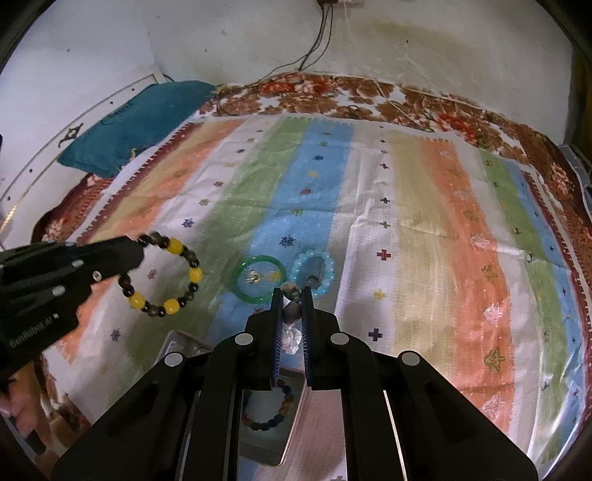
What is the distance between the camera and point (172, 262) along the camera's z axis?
0.318 metres

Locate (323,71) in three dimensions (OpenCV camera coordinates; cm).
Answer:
(11.4, -68.2, 71.8)

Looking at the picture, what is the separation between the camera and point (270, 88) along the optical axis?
76.5 cm

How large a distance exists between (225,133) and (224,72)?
528mm

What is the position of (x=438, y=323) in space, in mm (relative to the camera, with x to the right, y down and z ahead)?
(181, 103, 233)

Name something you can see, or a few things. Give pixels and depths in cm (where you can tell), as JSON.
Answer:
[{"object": "yellow bracelet", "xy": [162, 273]}, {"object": "tray", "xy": [177, 342], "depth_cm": 19.5}, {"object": "green bangle", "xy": [258, 279]}]

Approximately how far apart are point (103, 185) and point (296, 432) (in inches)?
30.89

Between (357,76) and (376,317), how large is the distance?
2.871 ft

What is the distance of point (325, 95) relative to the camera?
706mm

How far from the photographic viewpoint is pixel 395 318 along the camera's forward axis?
24.6 cm

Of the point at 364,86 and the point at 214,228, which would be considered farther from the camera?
the point at 364,86

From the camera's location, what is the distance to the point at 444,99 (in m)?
0.598

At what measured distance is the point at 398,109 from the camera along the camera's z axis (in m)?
0.606

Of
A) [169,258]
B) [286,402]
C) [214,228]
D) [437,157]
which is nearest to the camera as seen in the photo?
[286,402]

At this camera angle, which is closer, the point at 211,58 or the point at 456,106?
the point at 456,106

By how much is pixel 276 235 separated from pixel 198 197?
0.199 m

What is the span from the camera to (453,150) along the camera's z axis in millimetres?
480

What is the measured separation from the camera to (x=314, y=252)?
31.6cm
